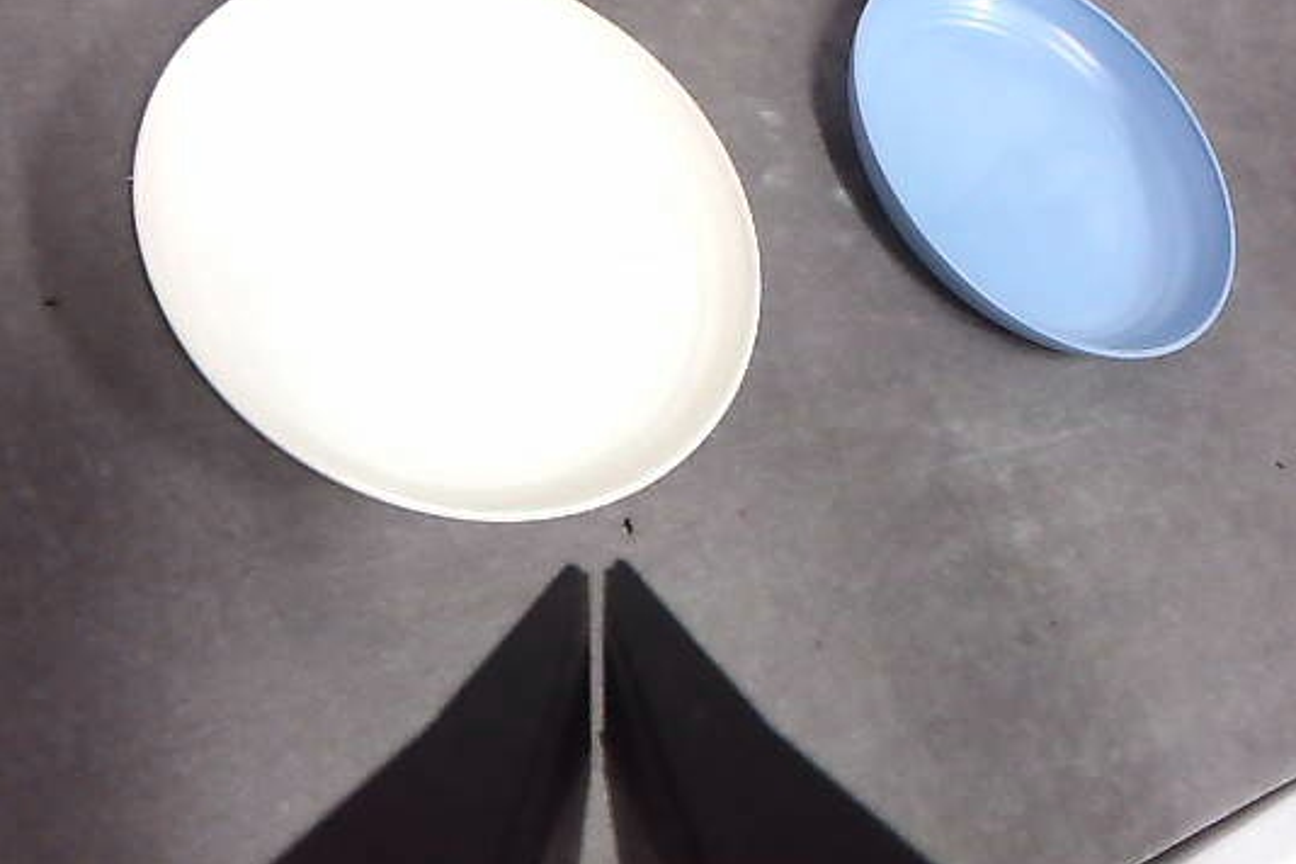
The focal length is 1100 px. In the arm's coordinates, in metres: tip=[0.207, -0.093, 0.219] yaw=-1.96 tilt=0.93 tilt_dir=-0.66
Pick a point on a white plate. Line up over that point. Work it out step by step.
White plate: pixel (442, 231)
Going straight down, the gripper lands at: (337, 816)
Error right in the picture ≈ 0.014 m
Error up in the picture ≈ 0.183 m
Picture right, in the arm's axes = (cos(yaw), sin(yaw)) = (cos(-1.96), sin(-1.96)) = (-0.379, -0.925)
Picture up, in the arm's axes = (-sin(yaw), cos(yaw)) = (0.925, -0.379)
Move = error right × picture right + error up × picture up = 0.014 × (-0.379, -0.925) + 0.183 × (0.925, -0.379) = (0.164, -0.082) m
New position = tip + move = (0.207, -0.093) + (0.164, -0.082) = (0.371, -0.175) m
Distance to move = √(0.164² + (-0.082)²) = 0.183 m
Lined up already (within 0.02 m)? 0.183 ≥ 0.02, so no
